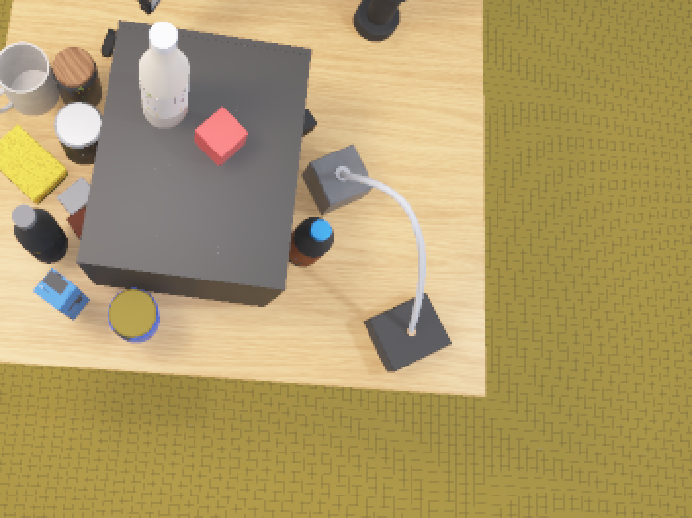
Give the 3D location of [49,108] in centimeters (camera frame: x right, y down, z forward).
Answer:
(-48.2, -24.4, 122.4)

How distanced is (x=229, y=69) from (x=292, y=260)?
1.135 feet

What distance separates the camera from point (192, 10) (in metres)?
1.310

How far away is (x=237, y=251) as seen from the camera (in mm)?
1017

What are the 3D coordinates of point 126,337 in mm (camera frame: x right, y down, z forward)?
(-310, 111, 1099)

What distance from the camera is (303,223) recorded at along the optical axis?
1164mm

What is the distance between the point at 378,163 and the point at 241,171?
365mm

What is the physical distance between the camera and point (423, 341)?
1.265 metres

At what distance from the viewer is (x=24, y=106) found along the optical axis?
1177 mm

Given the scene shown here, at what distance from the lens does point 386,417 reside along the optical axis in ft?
7.040

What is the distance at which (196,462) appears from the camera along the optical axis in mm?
2023

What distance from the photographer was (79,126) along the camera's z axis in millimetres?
1131

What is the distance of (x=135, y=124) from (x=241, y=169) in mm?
153

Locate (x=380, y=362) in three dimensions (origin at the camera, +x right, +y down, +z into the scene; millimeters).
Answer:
(51, 163, 1291)

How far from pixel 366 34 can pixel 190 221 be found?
535 mm

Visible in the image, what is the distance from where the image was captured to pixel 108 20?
50.23 inches
